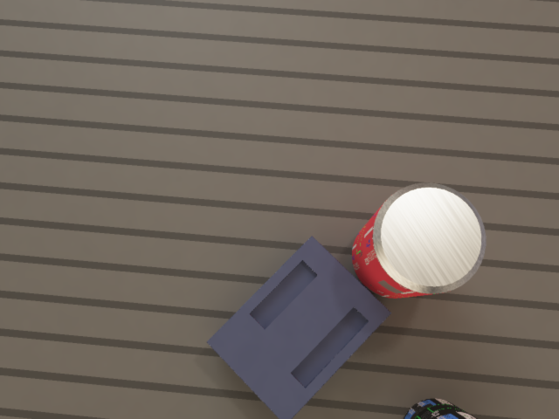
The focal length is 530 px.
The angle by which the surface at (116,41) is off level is 0 deg.
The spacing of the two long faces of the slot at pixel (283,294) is 1.6 centimetres.
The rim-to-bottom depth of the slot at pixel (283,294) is 0.6 centimetres.
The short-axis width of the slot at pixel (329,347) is 1.5 centimetres.
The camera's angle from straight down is 11 deg.
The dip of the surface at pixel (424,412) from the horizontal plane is 90 deg.
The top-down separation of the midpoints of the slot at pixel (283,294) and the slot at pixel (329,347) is 4.9 centimetres.
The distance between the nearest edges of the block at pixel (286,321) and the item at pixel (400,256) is 0.5 centimetres.
